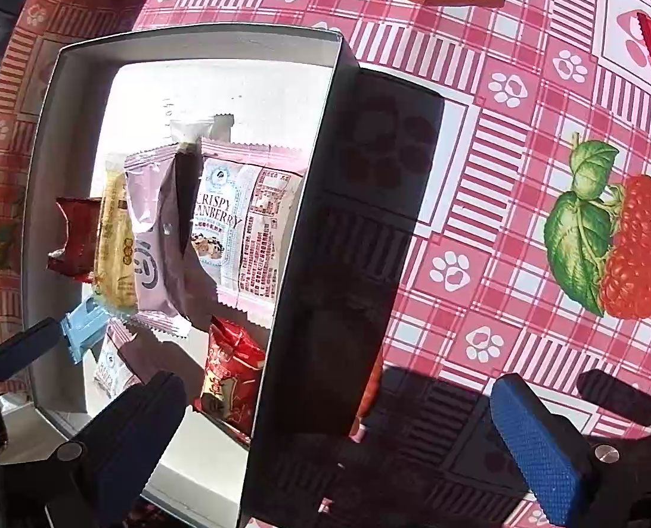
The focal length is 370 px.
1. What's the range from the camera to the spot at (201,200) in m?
0.168
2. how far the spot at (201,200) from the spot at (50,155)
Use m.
0.149
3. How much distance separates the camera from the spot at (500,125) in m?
0.151
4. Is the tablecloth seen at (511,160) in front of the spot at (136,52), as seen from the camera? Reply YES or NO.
YES
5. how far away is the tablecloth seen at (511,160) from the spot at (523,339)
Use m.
0.087
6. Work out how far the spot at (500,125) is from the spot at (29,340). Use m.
0.266
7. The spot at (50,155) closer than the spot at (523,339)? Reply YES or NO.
NO
